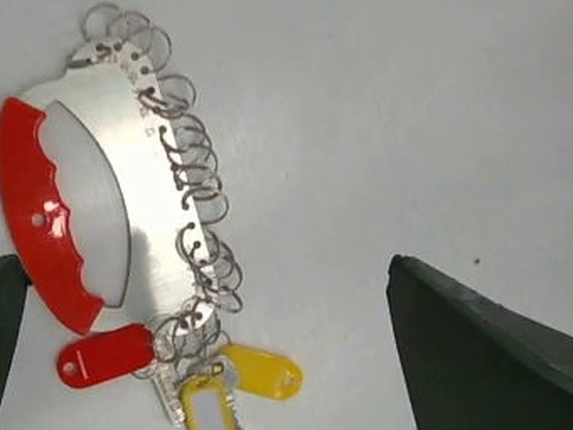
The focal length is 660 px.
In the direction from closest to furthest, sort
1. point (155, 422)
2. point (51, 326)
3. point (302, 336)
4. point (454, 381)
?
point (454, 381) < point (51, 326) < point (155, 422) < point (302, 336)

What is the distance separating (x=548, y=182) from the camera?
41.2 centimetres

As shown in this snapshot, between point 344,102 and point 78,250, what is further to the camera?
point 344,102

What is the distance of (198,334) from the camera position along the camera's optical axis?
1.090ft

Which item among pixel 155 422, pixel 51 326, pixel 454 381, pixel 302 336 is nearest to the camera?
pixel 454 381

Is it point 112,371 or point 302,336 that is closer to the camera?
point 112,371

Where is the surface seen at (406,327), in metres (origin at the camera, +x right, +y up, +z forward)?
(0.025, -0.023, 0.142)

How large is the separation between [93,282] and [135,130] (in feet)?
0.25

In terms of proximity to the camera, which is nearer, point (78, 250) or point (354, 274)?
point (78, 250)

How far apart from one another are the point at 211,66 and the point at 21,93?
0.311 ft

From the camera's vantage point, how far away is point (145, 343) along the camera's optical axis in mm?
319

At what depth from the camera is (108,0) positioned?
312 millimetres

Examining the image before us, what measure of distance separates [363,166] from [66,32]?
16.9 centimetres

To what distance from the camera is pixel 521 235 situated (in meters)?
0.41

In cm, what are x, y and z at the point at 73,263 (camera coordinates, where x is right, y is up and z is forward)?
(-10.1, -2.3, 30.7)

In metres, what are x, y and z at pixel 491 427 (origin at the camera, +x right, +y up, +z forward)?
(0.030, -0.031, 0.101)

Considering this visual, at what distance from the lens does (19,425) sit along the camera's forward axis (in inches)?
11.86

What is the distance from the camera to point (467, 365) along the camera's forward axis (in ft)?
0.36

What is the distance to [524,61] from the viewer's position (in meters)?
0.40

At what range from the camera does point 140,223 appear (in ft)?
1.05

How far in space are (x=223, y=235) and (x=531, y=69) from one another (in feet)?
0.70

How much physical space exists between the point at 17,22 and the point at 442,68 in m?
0.23

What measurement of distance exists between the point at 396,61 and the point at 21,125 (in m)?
0.20
